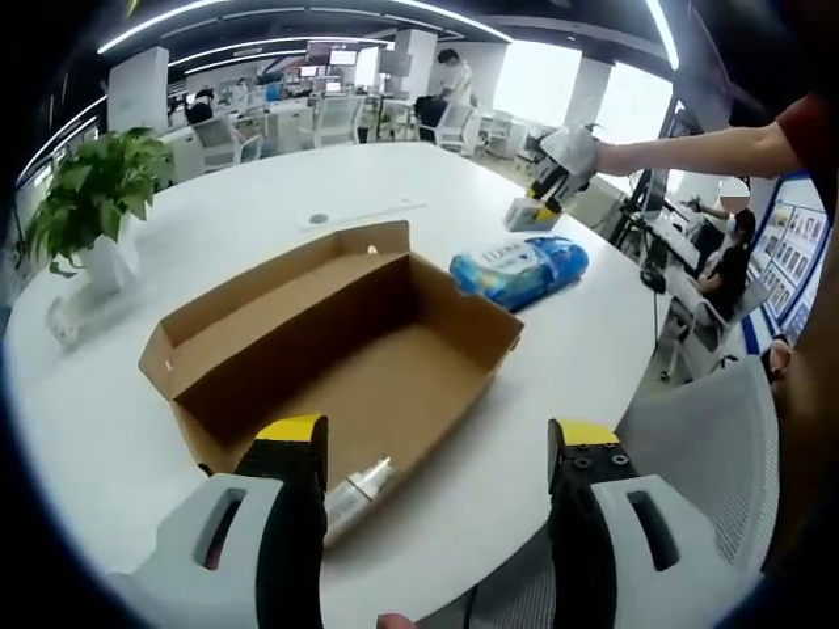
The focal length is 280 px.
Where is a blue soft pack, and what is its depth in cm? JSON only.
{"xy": [514, 274], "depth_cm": 36.0}
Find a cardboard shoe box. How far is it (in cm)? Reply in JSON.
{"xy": [350, 330], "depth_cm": 29.3}
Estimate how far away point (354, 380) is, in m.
0.280
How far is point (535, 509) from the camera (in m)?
0.206
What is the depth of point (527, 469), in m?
0.237
